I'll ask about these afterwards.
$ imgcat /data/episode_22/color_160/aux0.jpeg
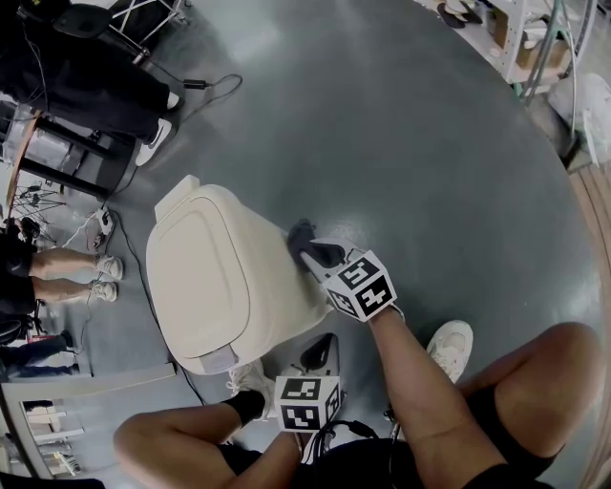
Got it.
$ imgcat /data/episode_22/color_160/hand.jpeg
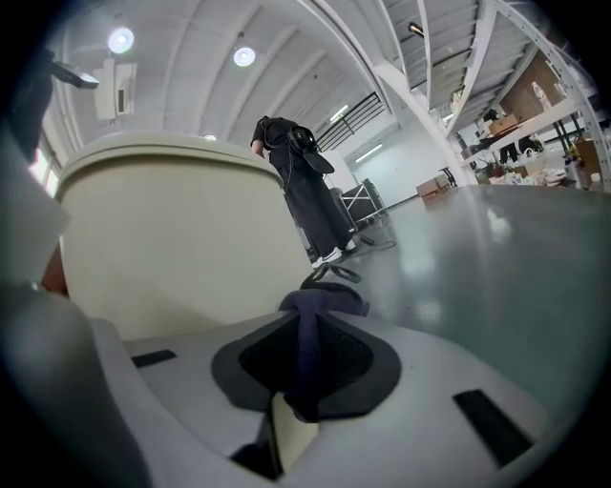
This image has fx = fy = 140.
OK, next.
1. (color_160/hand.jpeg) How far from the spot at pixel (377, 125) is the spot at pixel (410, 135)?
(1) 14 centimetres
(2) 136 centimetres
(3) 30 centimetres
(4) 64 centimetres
2
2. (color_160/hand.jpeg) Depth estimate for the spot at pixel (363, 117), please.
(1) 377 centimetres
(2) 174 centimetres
1
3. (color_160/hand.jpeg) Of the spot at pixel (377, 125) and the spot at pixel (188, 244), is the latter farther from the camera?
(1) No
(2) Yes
1
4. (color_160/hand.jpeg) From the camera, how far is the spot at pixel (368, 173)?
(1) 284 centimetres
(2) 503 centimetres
2
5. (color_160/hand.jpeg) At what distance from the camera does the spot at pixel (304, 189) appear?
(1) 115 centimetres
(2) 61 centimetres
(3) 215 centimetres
1
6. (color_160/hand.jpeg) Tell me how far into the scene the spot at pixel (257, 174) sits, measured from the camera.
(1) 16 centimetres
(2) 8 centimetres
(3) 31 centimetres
1
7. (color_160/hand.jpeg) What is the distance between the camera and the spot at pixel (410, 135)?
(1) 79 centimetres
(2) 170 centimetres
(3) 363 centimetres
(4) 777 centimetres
3
